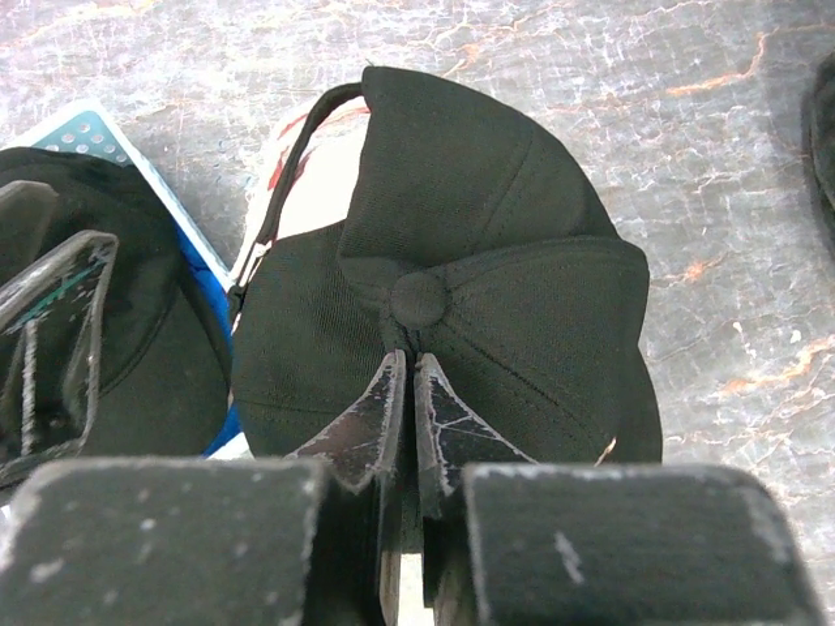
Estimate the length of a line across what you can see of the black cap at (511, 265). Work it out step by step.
True size ≈ 15.0 cm
Endpoints: (265, 259), (647, 269)
Apparent size = sqrt((647 - 265)^2 + (269 - 259)^2) = 382 px
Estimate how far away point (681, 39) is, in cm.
46.8
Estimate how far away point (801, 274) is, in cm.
42.6
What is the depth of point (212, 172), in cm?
46.3
